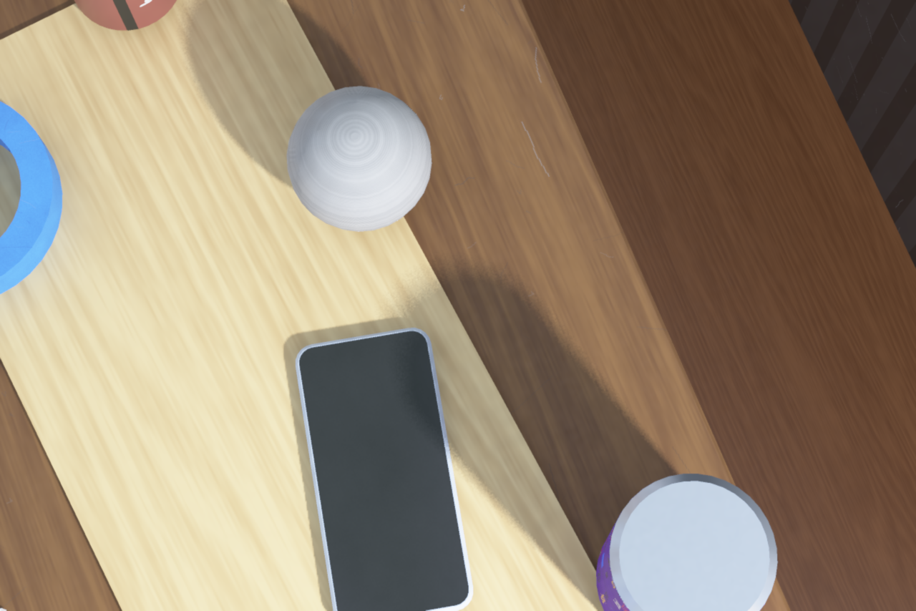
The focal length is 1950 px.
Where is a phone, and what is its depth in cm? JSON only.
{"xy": [383, 474], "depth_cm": 96.9}
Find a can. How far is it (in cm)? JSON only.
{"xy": [688, 549], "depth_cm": 85.7}
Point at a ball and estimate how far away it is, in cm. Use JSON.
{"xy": [359, 159], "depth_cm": 94.1}
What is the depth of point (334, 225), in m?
0.972
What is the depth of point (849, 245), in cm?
173.6
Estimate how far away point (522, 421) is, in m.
0.985
